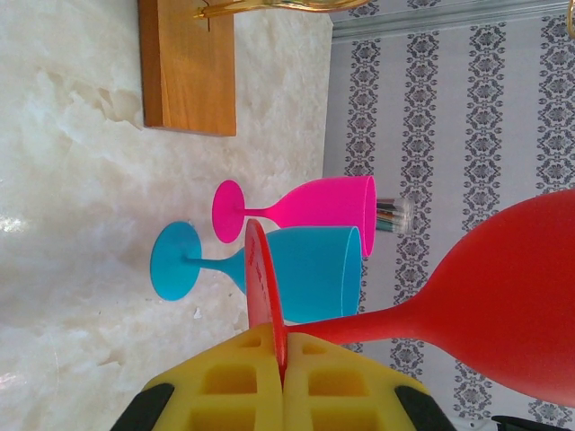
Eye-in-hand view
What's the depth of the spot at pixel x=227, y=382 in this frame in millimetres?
About 72 mm.
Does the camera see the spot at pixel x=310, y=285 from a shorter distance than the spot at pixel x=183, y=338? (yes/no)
Yes.
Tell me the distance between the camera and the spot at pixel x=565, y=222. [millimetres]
About 104 mm.
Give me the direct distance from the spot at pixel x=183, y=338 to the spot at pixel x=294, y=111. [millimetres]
About 427 mm.
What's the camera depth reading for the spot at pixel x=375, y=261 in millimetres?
About 826 mm.
